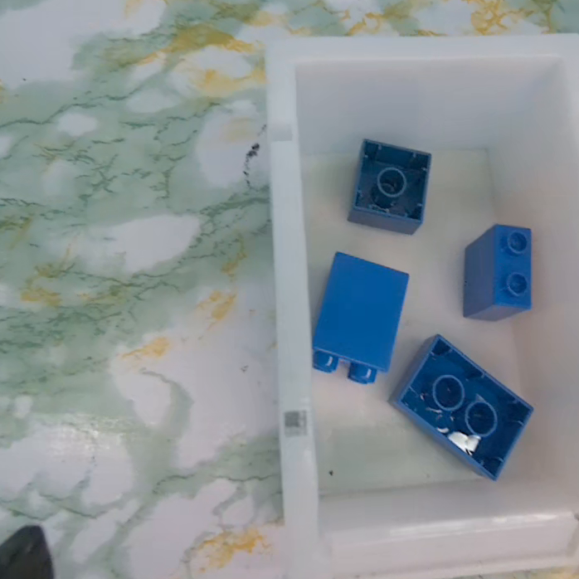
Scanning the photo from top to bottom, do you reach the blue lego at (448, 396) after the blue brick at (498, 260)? yes
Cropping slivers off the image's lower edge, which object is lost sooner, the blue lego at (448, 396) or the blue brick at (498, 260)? the blue lego
